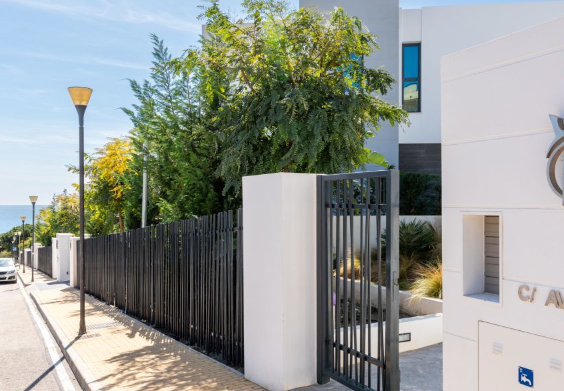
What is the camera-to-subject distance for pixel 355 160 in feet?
37.6

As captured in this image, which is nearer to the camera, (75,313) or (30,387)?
(30,387)

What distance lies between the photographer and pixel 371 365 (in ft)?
19.3

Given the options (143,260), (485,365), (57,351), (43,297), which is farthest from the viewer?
(43,297)

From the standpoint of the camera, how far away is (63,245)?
27.1m

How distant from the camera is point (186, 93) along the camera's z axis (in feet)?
46.6

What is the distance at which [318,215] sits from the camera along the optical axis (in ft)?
21.4

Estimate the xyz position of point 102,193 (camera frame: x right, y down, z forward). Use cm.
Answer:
(-822, -10, 2463)

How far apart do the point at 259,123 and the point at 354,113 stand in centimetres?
194

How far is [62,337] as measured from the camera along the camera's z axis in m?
10.6

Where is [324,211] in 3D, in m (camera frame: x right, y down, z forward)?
(0.52, 0.19, 6.44)

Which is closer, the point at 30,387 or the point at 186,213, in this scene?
the point at 30,387

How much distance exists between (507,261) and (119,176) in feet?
65.2

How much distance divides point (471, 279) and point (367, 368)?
8.34 ft

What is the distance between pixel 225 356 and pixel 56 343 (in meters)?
4.60

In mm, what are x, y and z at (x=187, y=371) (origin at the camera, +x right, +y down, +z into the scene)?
(-1358, 2524, 7581)

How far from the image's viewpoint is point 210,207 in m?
12.6

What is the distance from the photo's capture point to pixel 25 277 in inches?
1291

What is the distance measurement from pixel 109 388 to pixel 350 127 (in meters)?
6.37

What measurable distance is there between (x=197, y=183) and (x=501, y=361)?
379 inches

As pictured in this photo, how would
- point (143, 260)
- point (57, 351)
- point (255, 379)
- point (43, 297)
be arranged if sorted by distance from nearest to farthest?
point (255, 379) → point (57, 351) → point (143, 260) → point (43, 297)

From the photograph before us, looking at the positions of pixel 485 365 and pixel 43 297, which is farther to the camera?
pixel 43 297

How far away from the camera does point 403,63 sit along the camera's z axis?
19677mm
